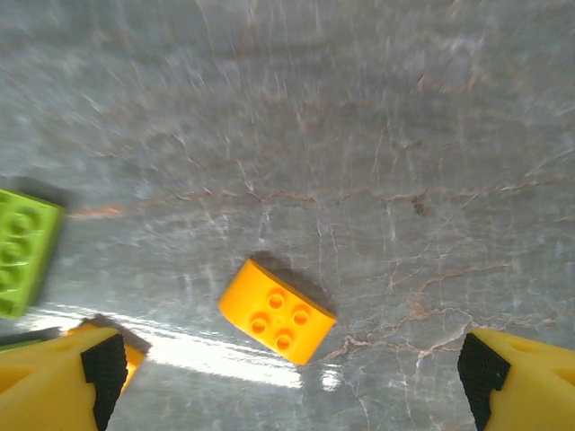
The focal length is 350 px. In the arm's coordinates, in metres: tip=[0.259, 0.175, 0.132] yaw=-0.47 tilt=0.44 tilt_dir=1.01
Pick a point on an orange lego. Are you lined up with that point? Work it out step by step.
Orange lego: at (258, 303)
Spot straight below the gripper: (284, 270)
Error right in the image: about -0.014 m
Error up in the image: about -0.015 m
Image right, in the arm's axes = (cos(yaw), sin(yaw)) = (cos(-0.47), sin(-0.47)) = (0.892, -0.453)
Image up, in the arm's axes = (-sin(yaw), cos(yaw)) = (0.453, 0.892)
Move = error right * image right + error up * image up = -0.014 * (0.892, -0.453) + (-0.015) * (0.453, 0.892) = (-0.019, -0.007) m
Target = tip + move = (0.259, 0.175) + (-0.019, -0.007) = (0.240, 0.168) m
Length of the move = sqrt((-0.019)^2 + (-0.007)^2) = 0.02025 m
Lined up (within 0.02 m)? 0.02025 >= 0.02, so no
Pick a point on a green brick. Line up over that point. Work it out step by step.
Green brick: at (29, 219)
Spot straight below the gripper: (284, 270)
Error right in the image: about -0.136 m
Error up in the image: about 0.031 m
Image right, in the arm's axes = (cos(yaw), sin(yaw)) = (cos(-0.47), sin(-0.47)) = (0.892, -0.453)
Image up, in the arm's axes = (-sin(yaw), cos(yaw)) = (0.453, 0.892)
Move = error right * image right + error up * image up = -0.136 * (0.892, -0.453) + 0.031 * (0.453, 0.892) = (-0.107, 0.089) m
Target = tip + move = (0.259, 0.175) + (-0.107, 0.089) = (0.152, 0.264) m
Length of the move = sqrt((-0.107)^2 + 0.089^2) = 0.139 m
Lined up to begin with (within 0.02 m)? 0.139 >= 0.02, so no
